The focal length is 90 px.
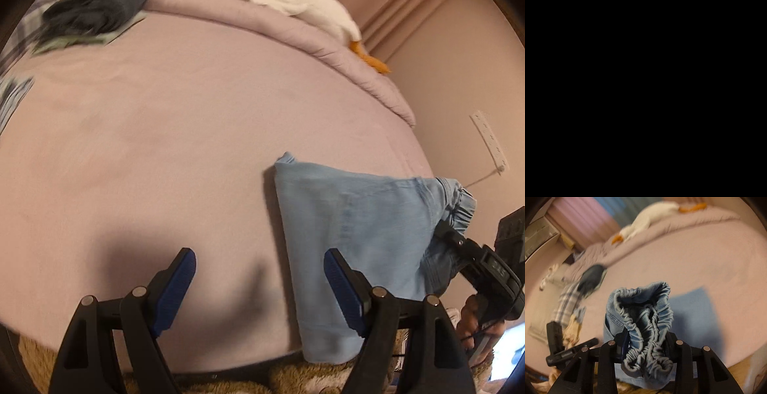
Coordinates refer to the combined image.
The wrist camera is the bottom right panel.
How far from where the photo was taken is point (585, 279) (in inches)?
21.64

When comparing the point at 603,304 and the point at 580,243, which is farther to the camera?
the point at 580,243

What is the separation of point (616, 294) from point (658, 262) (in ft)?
1.083

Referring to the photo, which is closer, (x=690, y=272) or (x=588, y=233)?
(x=690, y=272)

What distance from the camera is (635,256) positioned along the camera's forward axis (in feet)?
1.720

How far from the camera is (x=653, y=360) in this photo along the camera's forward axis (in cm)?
7.3

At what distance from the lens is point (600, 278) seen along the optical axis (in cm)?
58.3

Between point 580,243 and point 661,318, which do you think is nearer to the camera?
point 661,318

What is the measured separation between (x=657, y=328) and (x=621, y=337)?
0.126 feet

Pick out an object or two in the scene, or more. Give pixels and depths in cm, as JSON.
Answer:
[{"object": "bunched elastic waistband", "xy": [639, 306], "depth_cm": 11.1}, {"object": "pants", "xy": [691, 312], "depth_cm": 19.8}]

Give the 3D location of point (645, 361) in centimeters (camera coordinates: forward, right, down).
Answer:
(7.7, 0.0, 5.9)

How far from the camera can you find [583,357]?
0.053 meters

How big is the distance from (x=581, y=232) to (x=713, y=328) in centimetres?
191.7

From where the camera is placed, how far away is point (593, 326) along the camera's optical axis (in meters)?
0.388

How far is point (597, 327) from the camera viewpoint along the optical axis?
0.366 metres

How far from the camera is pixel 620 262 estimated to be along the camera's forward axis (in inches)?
23.92

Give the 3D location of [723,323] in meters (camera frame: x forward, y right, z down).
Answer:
(0.142, 0.165, 0.048)

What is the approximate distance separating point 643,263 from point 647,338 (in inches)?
15.93
